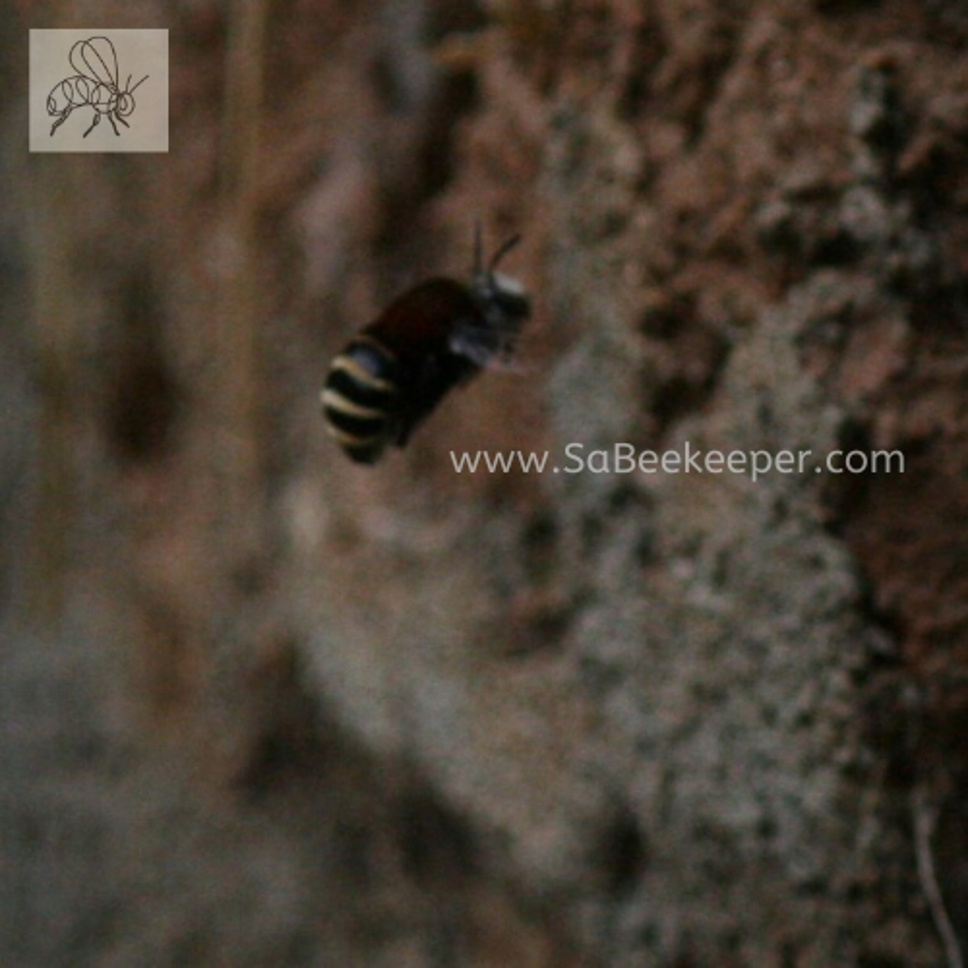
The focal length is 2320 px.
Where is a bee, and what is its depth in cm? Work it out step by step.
Position in the image: (421, 355)
Edges: (330, 434), (519, 239)
Size in pixels = sqrt((519 - 330)^2 + (434 - 239)^2) = 272 px
Actual size: about 1.4 cm
Depth = focal length * actual size / size in pixels = 2320 * 1.4 / 272 = 11.9 cm
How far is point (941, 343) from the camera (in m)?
0.117
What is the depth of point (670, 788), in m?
0.128
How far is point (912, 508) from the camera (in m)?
0.117
